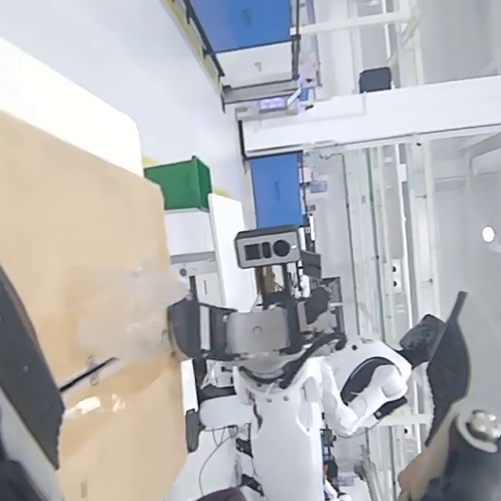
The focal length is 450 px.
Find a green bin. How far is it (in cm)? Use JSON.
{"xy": [183, 183], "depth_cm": 209.6}
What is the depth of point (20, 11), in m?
1.614
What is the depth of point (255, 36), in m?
4.675
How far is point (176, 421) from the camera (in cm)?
36.9
